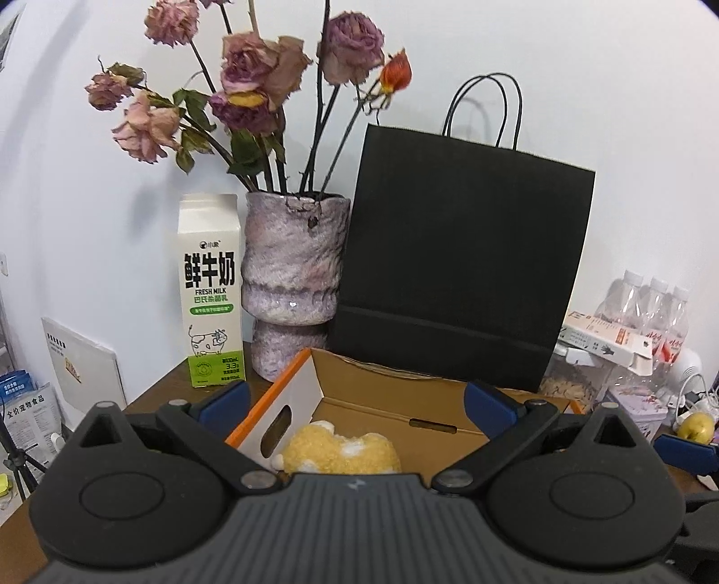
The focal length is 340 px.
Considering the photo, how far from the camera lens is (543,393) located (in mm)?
362

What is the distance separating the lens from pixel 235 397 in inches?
4.81

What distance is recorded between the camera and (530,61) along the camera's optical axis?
12.98 inches

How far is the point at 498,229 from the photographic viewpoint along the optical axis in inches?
12.37

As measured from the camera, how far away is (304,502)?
5.2 cm

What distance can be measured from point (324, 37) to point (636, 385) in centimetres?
60.4

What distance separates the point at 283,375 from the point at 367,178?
0.216 meters

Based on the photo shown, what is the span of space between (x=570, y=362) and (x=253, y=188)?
1.380 ft

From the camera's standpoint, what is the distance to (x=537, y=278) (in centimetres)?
31.3

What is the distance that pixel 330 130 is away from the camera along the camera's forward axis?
0.419m

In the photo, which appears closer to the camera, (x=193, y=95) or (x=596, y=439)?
(x=596, y=439)

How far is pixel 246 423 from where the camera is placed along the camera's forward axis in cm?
24.5

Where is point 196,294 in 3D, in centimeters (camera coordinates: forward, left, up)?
(34.5, 18.1, 0.5)

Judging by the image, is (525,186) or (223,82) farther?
(525,186)

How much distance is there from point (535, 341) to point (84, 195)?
0.874 m

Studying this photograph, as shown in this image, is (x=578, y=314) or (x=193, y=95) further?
(x=578, y=314)

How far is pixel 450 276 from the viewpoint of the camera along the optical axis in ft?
1.116

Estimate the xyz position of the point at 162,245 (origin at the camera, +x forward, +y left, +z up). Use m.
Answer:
(0.528, 0.354, 0.097)

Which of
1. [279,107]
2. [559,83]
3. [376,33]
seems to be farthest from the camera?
[559,83]

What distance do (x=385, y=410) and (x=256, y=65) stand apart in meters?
0.384

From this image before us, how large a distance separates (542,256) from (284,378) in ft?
0.942

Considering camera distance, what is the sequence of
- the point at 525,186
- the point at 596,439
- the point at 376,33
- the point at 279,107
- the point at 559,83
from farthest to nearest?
the point at 559,83 → the point at 525,186 → the point at 279,107 → the point at 376,33 → the point at 596,439

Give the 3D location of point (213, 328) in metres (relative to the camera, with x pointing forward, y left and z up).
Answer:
(0.366, 0.169, -0.034)
